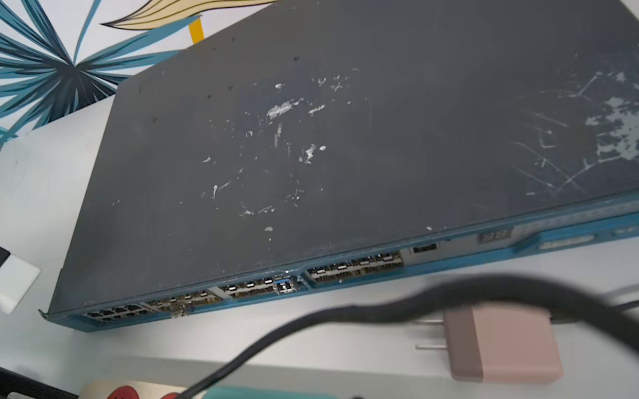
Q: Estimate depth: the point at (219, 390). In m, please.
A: 0.084
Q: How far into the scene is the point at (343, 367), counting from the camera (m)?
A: 0.219
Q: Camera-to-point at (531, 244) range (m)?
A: 0.213
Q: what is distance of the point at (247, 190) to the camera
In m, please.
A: 0.261
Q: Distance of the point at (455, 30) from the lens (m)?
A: 0.269
